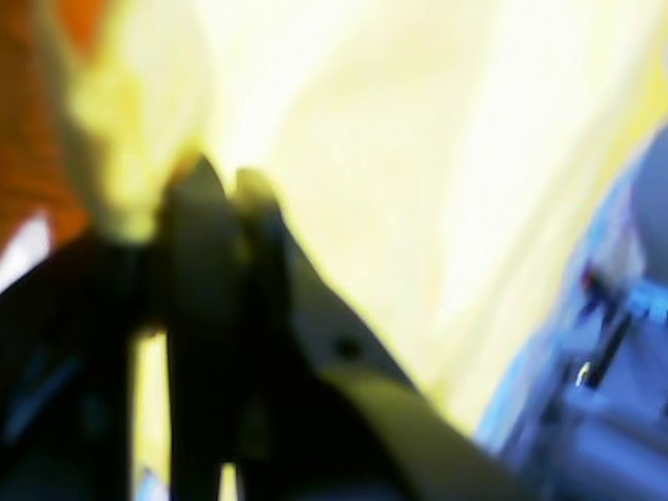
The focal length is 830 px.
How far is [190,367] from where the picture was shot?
9.2 centimetres

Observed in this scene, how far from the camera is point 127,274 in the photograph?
9.8cm

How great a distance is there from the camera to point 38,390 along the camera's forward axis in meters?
0.079

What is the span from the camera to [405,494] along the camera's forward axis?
7.0 centimetres

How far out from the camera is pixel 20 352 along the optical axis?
0.082m

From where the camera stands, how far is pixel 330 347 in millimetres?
87

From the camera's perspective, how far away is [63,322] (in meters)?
0.088

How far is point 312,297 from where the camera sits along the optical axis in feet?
0.309

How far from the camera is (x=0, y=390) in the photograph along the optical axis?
0.076 metres
